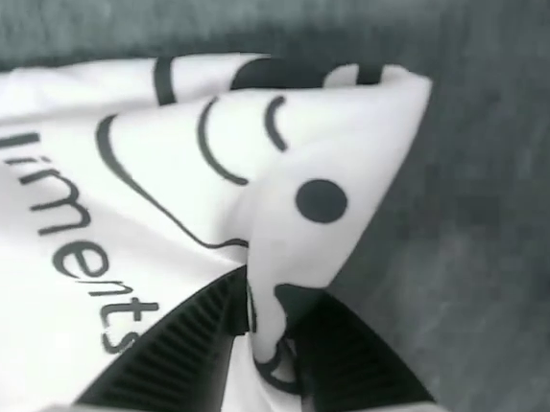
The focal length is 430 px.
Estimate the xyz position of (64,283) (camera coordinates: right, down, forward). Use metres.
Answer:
(-0.061, 0.022, 0.129)

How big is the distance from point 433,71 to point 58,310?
0.13 m

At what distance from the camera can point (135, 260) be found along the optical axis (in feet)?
0.41

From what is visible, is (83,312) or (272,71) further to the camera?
(83,312)

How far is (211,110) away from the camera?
0.360 ft

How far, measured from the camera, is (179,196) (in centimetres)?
11.9

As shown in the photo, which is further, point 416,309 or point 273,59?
point 416,309

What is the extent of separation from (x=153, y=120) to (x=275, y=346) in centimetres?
6.7

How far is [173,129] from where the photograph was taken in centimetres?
11.2

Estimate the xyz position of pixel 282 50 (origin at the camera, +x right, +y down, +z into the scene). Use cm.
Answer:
(0.2, -4.1, 11.6)

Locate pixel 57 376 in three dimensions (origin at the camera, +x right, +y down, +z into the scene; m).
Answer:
(-0.067, 0.052, 0.136)

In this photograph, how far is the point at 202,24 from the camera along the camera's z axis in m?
0.12

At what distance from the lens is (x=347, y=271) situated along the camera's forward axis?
13.6 cm

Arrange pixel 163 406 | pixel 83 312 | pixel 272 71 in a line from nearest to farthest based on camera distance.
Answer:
pixel 163 406
pixel 272 71
pixel 83 312

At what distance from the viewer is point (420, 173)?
12.5 centimetres

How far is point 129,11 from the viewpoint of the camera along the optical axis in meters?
0.12

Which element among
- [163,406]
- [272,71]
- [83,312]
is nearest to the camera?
[163,406]

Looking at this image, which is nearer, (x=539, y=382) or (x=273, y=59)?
(x=273, y=59)

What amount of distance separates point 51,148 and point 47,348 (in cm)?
6.2

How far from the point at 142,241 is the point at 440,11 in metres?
0.10

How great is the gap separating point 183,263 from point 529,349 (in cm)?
11.7

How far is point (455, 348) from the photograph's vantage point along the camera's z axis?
5.62 inches

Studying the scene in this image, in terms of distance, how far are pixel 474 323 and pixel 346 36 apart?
9.8cm
